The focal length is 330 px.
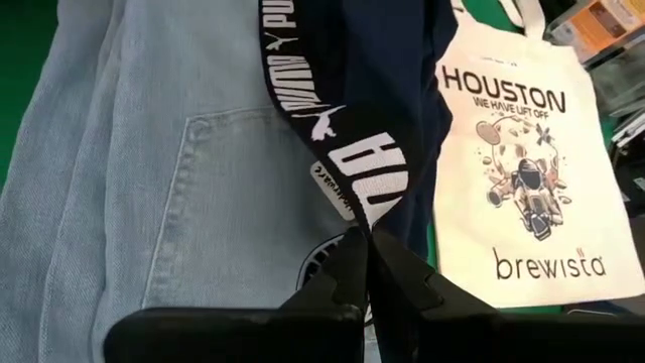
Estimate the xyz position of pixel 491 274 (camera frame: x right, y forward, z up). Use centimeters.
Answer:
(16.1, 31.3, -8.7)

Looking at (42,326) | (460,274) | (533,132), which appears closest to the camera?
(42,326)

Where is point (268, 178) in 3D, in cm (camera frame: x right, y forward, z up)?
(-3.8, 21.8, 0.4)

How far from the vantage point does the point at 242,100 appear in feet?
0.735

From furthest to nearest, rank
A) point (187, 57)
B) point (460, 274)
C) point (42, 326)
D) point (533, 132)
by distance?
point (533, 132) → point (460, 274) → point (187, 57) → point (42, 326)

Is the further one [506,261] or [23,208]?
[506,261]

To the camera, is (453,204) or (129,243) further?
(453,204)

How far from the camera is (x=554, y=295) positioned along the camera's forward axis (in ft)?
1.080

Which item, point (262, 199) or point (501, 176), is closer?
point (262, 199)

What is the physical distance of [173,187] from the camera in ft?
0.623

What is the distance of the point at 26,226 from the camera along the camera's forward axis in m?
0.167

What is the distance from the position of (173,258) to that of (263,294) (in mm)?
58

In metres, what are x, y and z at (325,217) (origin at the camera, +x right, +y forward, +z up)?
(0.000, 0.233, -0.023)

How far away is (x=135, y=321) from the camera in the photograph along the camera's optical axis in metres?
0.036

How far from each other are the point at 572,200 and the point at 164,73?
448 millimetres

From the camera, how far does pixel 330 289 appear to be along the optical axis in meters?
0.064

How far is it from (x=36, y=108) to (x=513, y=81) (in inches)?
19.06

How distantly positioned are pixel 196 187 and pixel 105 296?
0.240 ft

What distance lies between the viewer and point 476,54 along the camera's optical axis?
411 millimetres

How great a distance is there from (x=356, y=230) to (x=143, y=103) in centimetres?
15.2

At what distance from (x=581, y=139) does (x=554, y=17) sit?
197 millimetres

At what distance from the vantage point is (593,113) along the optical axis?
44.9cm

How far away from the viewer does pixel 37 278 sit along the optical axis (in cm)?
16.2
